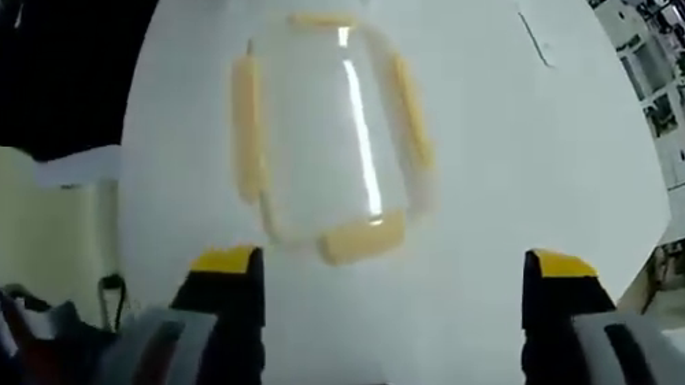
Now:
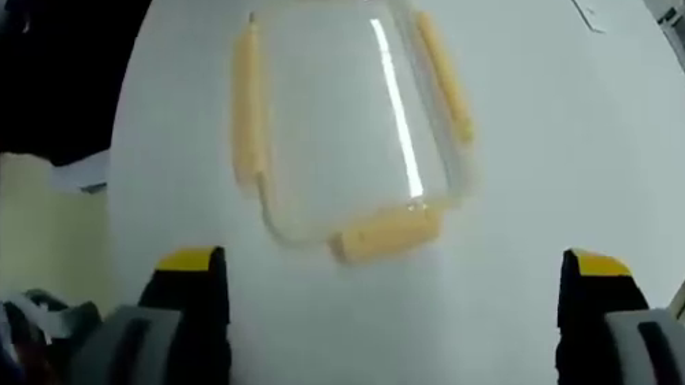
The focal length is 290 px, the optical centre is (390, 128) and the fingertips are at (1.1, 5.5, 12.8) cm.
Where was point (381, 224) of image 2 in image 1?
[358, 231]
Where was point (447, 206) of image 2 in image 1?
[409, 219]
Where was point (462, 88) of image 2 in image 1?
[423, 121]
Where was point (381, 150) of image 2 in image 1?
[354, 172]
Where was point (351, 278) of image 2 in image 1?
[335, 275]
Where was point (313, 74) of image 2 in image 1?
[300, 107]
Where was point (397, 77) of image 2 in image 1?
[367, 112]
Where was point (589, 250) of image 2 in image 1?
[552, 250]
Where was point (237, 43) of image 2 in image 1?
[236, 69]
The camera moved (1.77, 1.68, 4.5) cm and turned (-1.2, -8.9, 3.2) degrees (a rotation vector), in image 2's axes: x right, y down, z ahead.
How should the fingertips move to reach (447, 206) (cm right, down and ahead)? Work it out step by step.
Same point in image 1: (409, 219)
Lens distortion: too large to triangulate
Depth by eye: about 18.7 cm
Right of the camera: about 3.8 cm
Down from the camera: about 5.2 cm
From the fingertips = (right, down, depth) - fingertips = (3.8, 5.2, 18.7) - (1.1, 5.5, 12.8) = (2.7, -0.3, 5.9) cm
Between the fingers? no
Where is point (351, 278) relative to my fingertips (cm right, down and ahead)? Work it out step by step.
Same point in image 1: (335, 275)
Lens distortion: too large to triangulate
Depth by eye: about 15.5 cm
Right of the camera: about -2.3 cm
Down from the camera: about 9.0 cm
From the fingertips = (right, down, depth) - fingertips = (-2.3, 9.0, 15.5) - (1.1, 5.5, 12.8) = (-3.4, 3.5, 2.7) cm
Between the fingers? no
